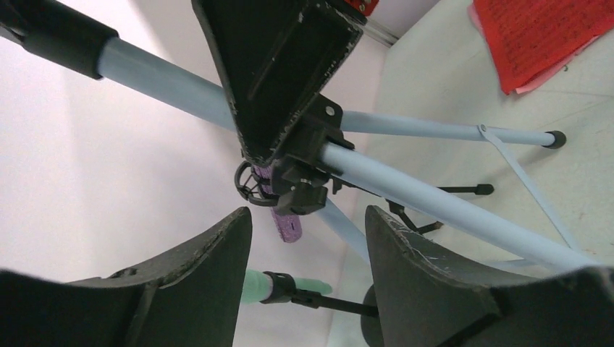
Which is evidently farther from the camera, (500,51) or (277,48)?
(500,51)

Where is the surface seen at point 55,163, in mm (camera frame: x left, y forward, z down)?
(428, 521, -18)

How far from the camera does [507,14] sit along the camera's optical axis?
0.487 metres

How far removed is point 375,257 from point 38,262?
0.587 meters

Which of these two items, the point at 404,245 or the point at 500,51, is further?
the point at 500,51

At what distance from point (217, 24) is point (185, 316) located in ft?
0.338

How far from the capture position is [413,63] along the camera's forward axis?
0.720 meters

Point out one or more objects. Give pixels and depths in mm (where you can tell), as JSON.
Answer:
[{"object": "mint microphone", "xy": [246, 287]}, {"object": "tripod legs", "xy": [434, 206], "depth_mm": 148}, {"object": "glittery purple microphone", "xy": [287, 224], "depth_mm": 449}, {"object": "black mount", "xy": [281, 287], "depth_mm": 440}]

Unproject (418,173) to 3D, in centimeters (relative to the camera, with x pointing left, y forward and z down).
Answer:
(-19.8, 55.7, -0.1)

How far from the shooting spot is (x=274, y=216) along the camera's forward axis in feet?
1.453

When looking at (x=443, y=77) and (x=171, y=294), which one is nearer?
(x=171, y=294)

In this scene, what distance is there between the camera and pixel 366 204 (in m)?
0.686

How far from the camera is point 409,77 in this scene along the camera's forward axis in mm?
711

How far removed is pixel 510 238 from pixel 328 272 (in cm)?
56.0

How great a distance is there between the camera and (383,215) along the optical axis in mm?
121

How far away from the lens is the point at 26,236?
0.484 meters

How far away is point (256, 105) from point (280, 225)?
0.332 metres

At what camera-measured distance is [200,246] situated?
9.4 cm
